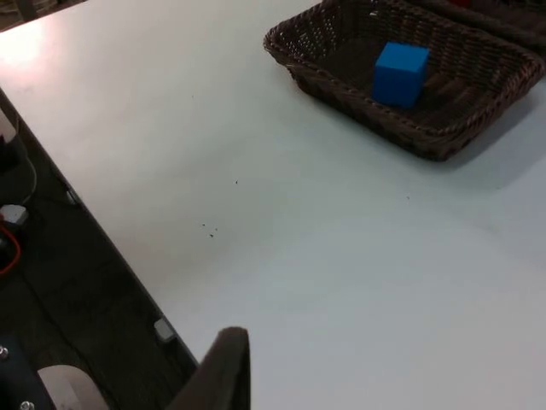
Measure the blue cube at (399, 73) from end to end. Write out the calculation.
Actual size ≈ 6.9 cm
Edges: (394, 105), (404, 44)
Apparent size = √((404 − 394)² + (105 − 44)²) = 62 px
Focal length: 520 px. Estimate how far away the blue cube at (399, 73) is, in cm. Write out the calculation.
Depth = focal length × actual size ÷ apparent size = 520 × 6.9 ÷ 62 = 57.9 cm
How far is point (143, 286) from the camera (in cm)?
48.7
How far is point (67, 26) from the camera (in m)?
0.830
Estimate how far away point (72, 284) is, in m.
1.437
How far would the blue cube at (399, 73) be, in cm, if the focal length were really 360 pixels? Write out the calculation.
Depth = focal length × actual size ÷ apparent size = 360 × 6.9 ÷ 62 = 40.1 cm
